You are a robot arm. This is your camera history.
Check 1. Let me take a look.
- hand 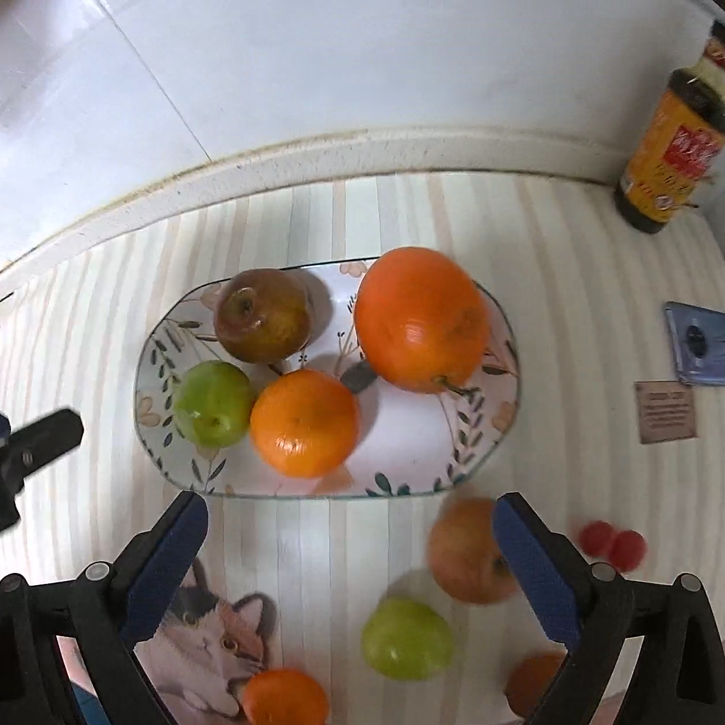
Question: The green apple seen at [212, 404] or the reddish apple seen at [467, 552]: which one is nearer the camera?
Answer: reddish apple

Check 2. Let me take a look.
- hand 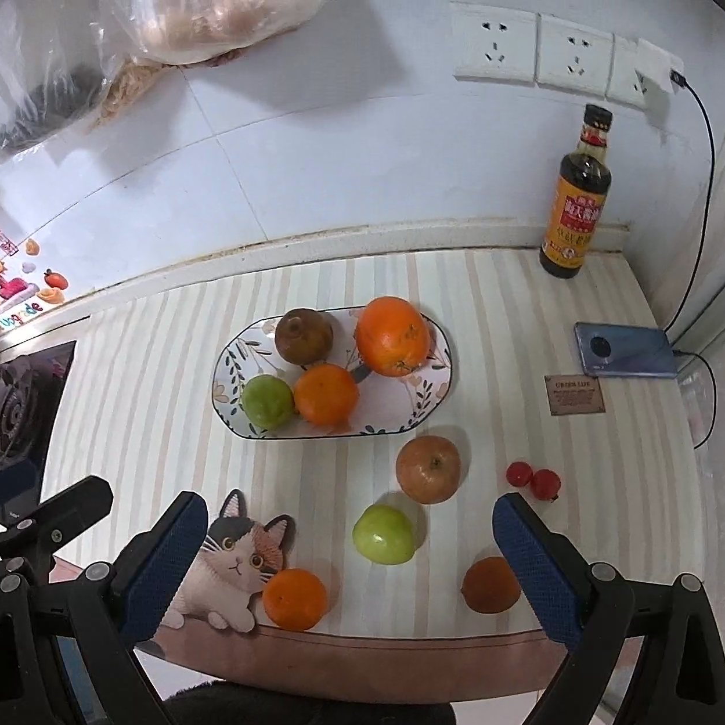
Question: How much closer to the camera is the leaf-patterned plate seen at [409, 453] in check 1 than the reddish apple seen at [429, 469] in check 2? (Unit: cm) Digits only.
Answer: 7.3

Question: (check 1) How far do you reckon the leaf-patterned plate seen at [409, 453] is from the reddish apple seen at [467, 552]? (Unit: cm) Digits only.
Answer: 7.7

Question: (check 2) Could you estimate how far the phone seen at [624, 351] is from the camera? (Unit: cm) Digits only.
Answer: 34.9

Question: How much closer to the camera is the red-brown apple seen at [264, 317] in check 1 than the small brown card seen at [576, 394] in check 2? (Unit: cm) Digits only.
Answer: 14.9

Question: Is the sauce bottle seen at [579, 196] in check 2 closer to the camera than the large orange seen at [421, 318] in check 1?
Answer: no

